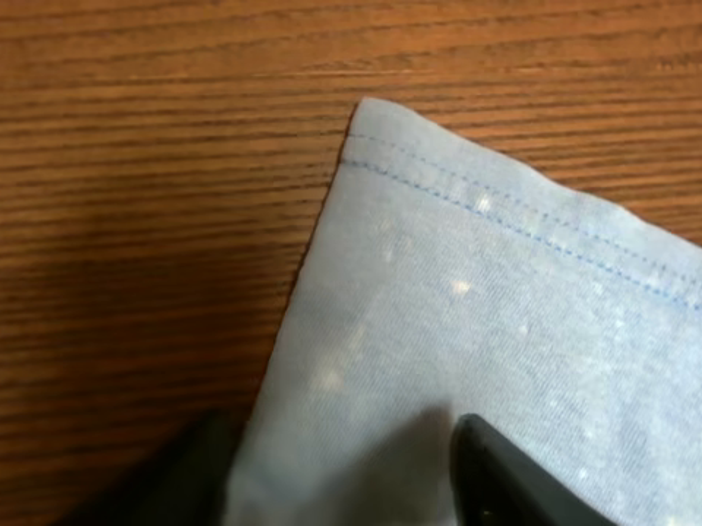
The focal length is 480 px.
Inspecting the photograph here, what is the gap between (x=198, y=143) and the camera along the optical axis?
0.340 feet

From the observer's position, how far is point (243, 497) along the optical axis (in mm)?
98

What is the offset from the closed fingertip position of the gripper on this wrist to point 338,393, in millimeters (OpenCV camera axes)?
(-1, -6, 7)

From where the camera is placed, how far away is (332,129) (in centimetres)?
10.8

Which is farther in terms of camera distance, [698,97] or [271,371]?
[698,97]

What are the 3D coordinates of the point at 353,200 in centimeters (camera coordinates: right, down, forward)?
(0.0, -1.4, 10.6)

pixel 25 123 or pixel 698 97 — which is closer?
pixel 25 123

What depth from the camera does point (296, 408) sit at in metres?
0.101

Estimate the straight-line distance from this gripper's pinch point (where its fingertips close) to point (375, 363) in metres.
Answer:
0.017

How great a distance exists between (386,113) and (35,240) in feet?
0.265

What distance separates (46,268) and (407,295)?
77 millimetres

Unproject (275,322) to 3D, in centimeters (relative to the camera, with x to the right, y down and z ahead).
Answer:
(-1.6, 1.3, 10.2)

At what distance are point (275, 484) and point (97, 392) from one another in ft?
0.136

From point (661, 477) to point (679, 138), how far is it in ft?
0.271

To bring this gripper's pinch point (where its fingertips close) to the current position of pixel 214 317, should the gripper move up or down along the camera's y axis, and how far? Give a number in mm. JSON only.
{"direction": "up", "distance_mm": 22}

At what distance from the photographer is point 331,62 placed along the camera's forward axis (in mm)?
109

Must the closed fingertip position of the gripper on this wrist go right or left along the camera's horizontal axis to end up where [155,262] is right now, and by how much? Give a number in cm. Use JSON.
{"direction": "left", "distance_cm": 3.9}

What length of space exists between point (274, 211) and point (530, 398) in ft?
0.234

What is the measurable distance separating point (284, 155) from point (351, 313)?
38mm

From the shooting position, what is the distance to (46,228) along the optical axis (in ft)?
0.322

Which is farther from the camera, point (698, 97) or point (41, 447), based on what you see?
point (698, 97)

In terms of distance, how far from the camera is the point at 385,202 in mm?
107

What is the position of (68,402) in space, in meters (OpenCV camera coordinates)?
(-0.058, 0.029, 0.096)

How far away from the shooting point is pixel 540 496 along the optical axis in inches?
2.42

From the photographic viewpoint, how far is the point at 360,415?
10.2 cm
